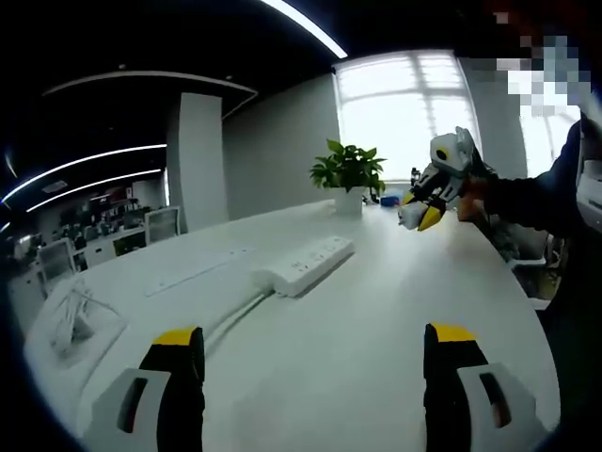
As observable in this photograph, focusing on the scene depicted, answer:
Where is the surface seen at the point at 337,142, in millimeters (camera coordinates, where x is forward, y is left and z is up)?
(918, -139, 472)

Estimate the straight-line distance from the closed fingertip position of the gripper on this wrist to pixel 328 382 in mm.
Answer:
70

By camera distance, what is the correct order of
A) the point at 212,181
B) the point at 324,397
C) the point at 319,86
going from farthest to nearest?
the point at 212,181 → the point at 319,86 → the point at 324,397

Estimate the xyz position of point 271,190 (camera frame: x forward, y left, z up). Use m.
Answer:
(3.006, 0.591, 0.714)

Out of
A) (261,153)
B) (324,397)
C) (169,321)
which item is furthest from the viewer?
(261,153)

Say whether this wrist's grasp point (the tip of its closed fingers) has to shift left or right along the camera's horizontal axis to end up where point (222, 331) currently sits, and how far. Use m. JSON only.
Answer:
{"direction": "left", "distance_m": 0.097}

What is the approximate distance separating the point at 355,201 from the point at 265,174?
7.931 ft

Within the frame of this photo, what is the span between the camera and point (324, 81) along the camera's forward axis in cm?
211.8

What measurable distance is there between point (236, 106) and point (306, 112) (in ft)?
4.671

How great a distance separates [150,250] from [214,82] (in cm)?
260.1

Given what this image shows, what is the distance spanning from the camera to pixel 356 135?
219.6cm

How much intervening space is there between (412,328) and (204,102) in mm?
3439

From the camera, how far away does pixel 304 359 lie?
6.19 inches

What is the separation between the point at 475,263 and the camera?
11.01 inches

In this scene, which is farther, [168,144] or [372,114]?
[168,144]

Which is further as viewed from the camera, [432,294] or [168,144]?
[168,144]

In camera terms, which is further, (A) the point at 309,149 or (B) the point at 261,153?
(B) the point at 261,153

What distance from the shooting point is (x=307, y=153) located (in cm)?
253.2

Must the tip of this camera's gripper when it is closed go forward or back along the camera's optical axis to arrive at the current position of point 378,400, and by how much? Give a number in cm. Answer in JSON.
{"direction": "back", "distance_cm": 2.0}

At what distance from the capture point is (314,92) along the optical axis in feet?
7.363

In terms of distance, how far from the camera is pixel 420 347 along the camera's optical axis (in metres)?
0.146

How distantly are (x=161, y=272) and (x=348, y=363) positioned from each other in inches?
17.57

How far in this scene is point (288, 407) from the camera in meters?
0.107

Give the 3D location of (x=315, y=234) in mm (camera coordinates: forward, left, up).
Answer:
(588, -18, 5)

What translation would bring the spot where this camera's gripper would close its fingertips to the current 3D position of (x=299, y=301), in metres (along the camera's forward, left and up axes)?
(0.130, 0.010, -0.035)

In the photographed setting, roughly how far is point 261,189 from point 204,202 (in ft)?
3.159

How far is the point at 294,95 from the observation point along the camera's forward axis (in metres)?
2.398
